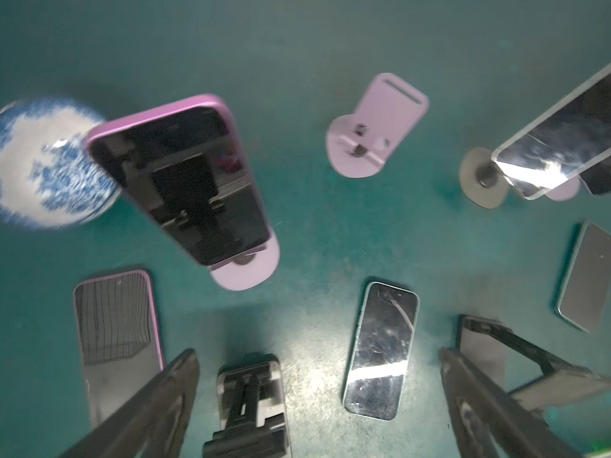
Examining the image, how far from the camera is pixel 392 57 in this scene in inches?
14.23

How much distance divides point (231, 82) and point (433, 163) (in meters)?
0.29

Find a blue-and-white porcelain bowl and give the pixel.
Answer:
(35, 163)

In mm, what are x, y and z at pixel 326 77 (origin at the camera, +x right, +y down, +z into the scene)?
(29, -195, 345)

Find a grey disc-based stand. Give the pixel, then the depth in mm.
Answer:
(484,182), 356 mm

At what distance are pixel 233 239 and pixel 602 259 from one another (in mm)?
535

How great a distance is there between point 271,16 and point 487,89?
337 mm

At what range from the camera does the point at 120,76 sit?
1.024 ft

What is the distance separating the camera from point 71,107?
25.4 centimetres

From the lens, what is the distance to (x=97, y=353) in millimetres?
280

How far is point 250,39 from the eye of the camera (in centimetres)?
33.7

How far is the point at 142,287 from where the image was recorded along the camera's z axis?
0.950 ft

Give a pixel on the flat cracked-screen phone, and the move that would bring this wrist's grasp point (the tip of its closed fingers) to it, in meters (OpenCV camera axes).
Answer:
[380,353], offset (0.088, 0.095, 0.218)

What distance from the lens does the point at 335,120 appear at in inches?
13.38

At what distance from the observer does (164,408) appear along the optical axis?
7.9 centimetres

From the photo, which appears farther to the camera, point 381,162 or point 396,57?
point 396,57

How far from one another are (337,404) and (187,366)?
0.907 ft

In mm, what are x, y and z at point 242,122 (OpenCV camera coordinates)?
(-78, -126, 325)

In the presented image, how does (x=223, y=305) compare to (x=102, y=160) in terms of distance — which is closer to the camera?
(x=102, y=160)

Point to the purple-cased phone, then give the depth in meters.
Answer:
(183, 178), 0.159 meters

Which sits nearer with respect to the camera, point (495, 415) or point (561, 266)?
point (495, 415)
